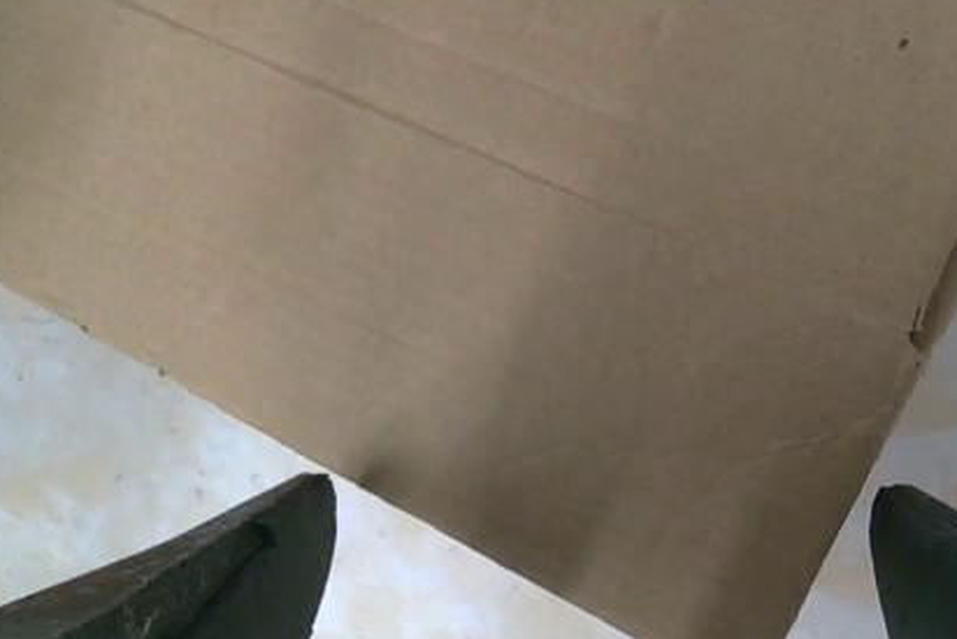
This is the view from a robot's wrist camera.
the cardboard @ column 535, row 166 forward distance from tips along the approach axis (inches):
1.5
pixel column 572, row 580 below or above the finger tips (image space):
below
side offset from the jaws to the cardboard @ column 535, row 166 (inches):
0.3 to the left
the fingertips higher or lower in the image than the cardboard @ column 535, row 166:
lower
